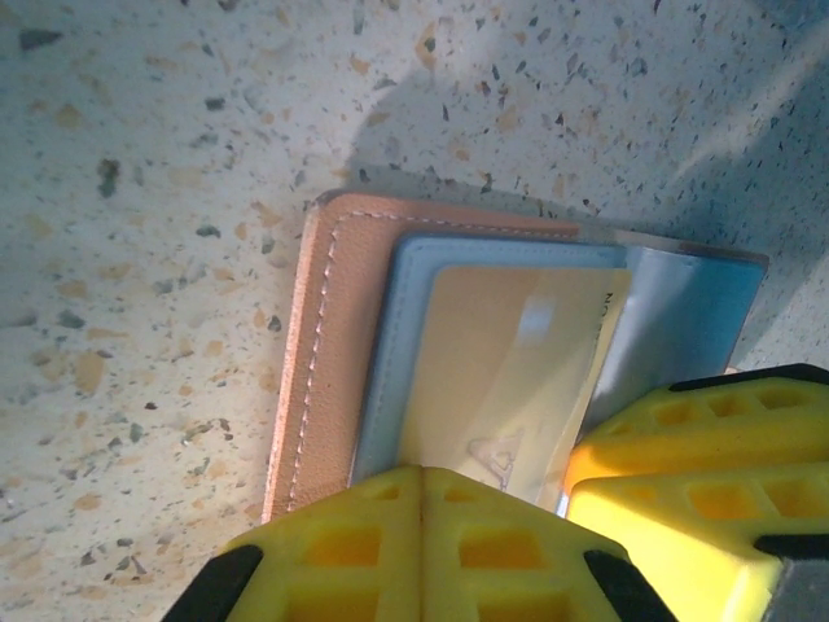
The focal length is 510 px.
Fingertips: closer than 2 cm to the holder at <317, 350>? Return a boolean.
false
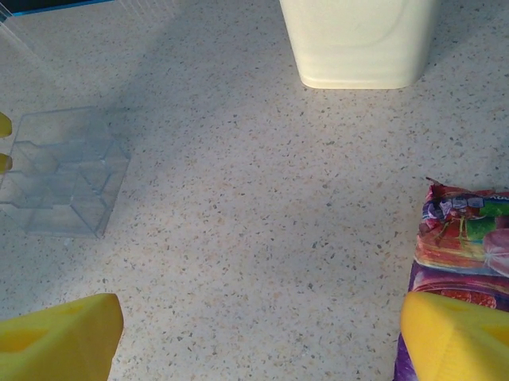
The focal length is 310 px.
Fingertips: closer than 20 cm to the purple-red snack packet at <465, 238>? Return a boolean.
true
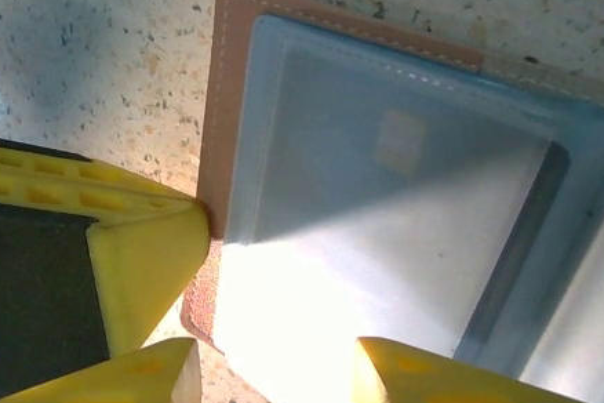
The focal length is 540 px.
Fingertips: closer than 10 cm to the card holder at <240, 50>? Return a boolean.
true
